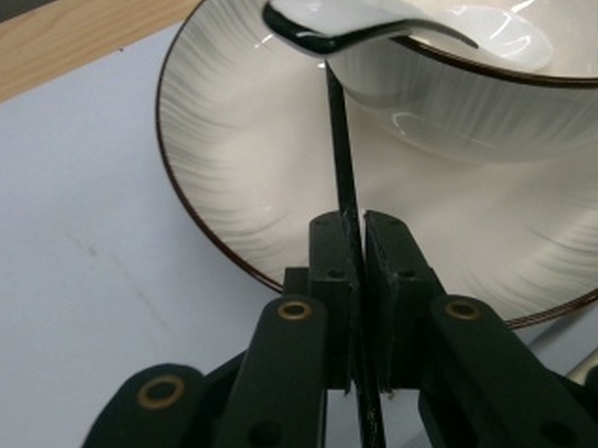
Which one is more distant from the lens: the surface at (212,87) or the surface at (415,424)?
the surface at (212,87)
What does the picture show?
A black gripper holds a thin black stick over a white plate with a dark rim, which has a matching bowl and a spoon on it.
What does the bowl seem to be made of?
Glazed ceramic
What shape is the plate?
The plate is round.
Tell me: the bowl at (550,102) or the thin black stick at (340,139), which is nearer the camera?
the bowl
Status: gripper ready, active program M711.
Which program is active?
The active program is M711.
